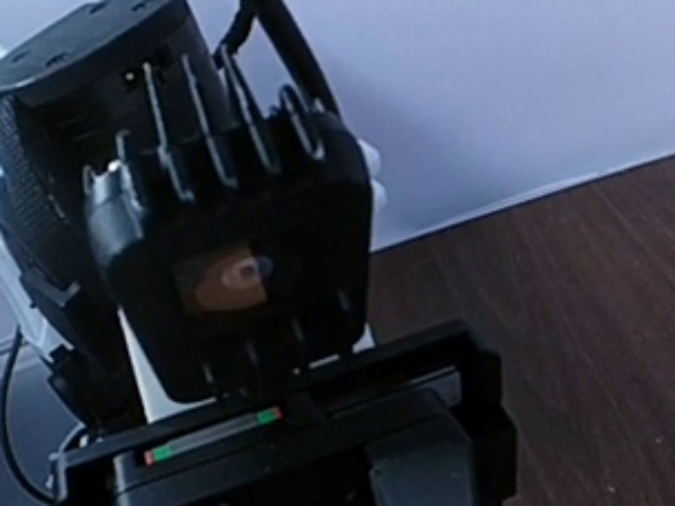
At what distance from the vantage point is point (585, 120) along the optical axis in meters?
0.73

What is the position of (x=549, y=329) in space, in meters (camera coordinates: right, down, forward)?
(0.167, 0.060, 0.577)

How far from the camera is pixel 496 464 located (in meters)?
0.17

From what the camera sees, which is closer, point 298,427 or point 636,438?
point 298,427

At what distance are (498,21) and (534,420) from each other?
364 millimetres

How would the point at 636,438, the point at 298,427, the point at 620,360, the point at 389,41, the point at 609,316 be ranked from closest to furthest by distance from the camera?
the point at 298,427
the point at 636,438
the point at 620,360
the point at 609,316
the point at 389,41

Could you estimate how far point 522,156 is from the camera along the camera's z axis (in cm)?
74.3

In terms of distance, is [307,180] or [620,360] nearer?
[307,180]

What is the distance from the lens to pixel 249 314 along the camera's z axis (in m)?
0.10

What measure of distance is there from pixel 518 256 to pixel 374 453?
540 millimetres

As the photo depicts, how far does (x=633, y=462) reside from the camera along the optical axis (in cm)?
46.1

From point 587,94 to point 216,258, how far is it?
0.69 meters

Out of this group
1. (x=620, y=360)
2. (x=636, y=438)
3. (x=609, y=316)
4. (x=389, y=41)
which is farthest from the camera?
(x=389, y=41)

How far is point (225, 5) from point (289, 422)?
0.54 meters

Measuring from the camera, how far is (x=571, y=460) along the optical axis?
47.9 centimetres

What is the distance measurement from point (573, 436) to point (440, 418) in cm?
38.9

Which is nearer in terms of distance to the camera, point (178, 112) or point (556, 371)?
point (178, 112)

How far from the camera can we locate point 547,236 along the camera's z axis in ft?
2.17

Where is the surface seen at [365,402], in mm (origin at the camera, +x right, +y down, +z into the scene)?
(6, 32, 157)

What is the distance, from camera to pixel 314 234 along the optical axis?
95 mm

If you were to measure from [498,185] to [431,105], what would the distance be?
0.392 feet

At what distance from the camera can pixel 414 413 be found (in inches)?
5.68

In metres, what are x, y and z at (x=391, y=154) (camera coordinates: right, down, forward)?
(0.052, -0.095, 0.725)
